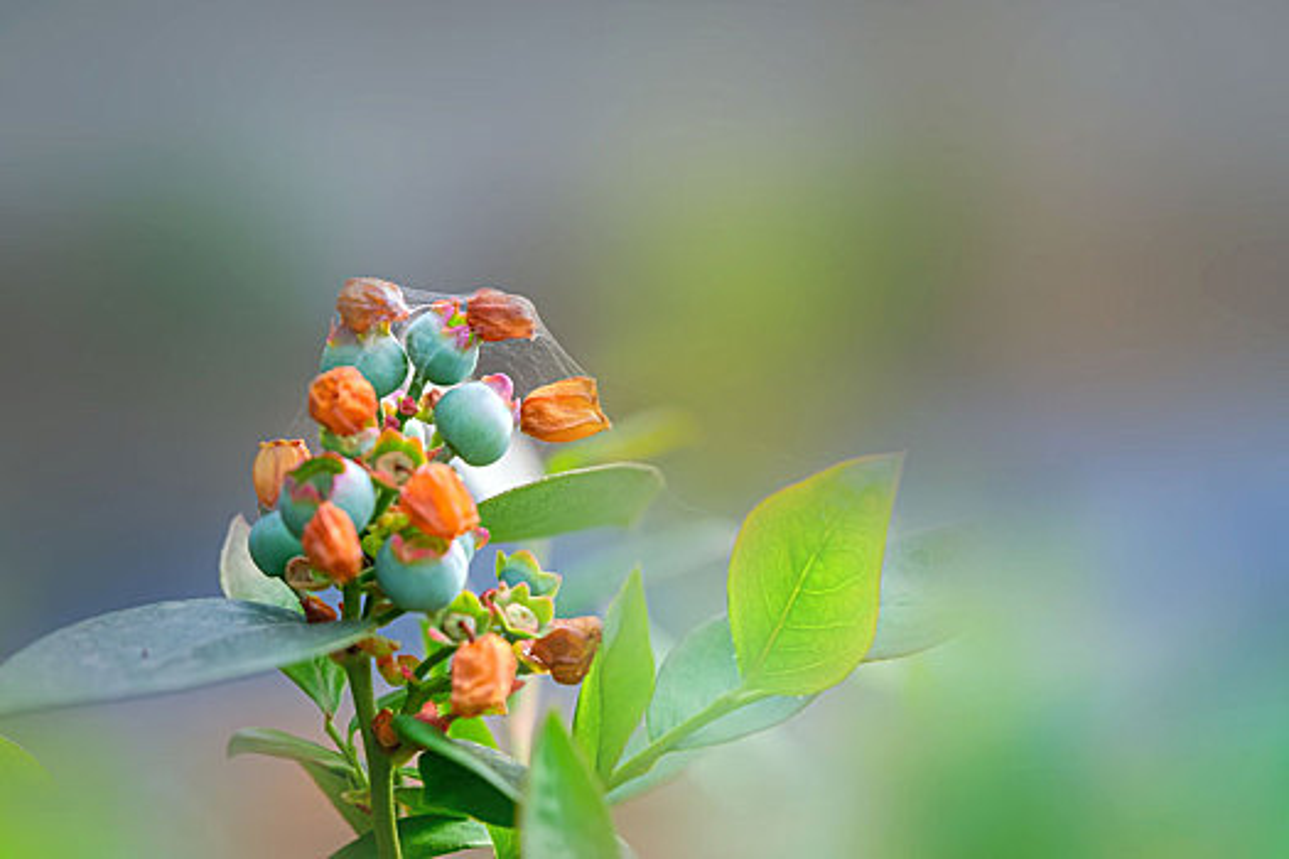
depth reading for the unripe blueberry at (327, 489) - 7 in.
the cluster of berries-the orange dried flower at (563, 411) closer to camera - The cluster of berries.
